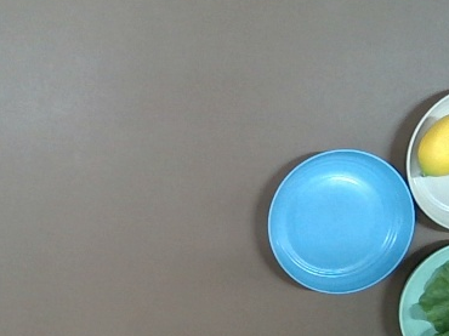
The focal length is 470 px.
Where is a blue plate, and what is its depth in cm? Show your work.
Location: (342, 208)
Edges: (268, 221), (414, 221)
Size in pixels = 414 - 268 = 146 px
Real size ≈ 19.4 cm
Distance from the camera = focal length × real size / size in pixels = 470 × 19.4 / 146 = 62.5 cm
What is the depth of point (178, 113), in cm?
64.0
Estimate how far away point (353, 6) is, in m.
0.617
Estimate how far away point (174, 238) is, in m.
0.663
